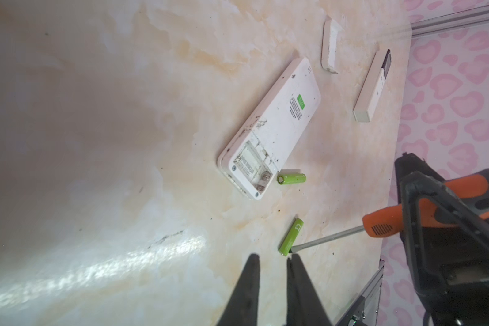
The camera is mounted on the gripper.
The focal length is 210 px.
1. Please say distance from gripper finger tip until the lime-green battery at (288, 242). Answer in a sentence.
The distance from the fingertips to the lime-green battery at (288, 242) is 15.6 cm.
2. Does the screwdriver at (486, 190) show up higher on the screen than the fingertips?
Yes.
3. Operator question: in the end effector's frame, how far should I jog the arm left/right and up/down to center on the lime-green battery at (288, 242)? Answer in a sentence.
To line the gripper up with the lime-green battery at (288, 242) in its own frame, it should move 1.9 cm to the right and 11.1 cm down.
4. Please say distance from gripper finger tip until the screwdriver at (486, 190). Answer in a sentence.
The distance from the fingertips to the screwdriver at (486, 190) is 15.5 cm.
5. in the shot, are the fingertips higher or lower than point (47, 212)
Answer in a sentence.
In the shot, the fingertips appear lower than point (47, 212).
